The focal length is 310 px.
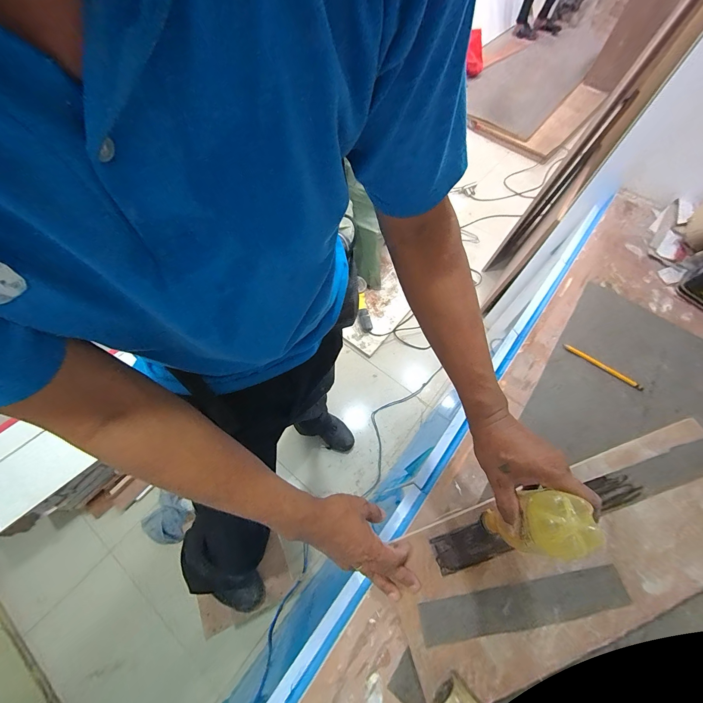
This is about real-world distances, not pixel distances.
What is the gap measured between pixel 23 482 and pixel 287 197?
1.477m

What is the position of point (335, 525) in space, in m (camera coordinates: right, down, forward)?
(-0.019, 0.213, 0.375)

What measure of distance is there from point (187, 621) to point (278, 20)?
1.554 meters

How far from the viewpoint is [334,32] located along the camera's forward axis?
149 millimetres

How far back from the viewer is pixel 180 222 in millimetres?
191

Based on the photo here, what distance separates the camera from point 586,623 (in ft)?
1.336

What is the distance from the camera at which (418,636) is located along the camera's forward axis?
15.63 inches

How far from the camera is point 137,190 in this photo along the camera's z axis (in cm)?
16.5

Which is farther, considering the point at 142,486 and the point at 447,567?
the point at 142,486

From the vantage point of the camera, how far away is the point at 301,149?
0.638ft

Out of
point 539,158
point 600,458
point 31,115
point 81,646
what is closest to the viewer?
point 31,115

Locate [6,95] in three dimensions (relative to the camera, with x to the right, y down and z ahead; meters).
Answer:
(-0.134, -0.099, 0.119)

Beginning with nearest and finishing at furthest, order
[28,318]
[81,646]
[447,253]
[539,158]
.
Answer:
[28,318]
[447,253]
[81,646]
[539,158]

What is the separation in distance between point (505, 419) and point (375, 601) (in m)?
0.314

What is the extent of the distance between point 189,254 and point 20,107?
95mm

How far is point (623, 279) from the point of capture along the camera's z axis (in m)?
0.717

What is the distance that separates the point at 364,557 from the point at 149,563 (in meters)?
1.204

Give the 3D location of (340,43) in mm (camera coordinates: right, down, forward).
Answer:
(-6, -155, 153)

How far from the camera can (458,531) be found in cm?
45.7

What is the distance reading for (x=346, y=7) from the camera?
0.469 feet

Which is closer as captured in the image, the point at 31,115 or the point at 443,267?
the point at 31,115

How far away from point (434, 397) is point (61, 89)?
1420 millimetres

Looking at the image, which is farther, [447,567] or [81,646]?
[81,646]
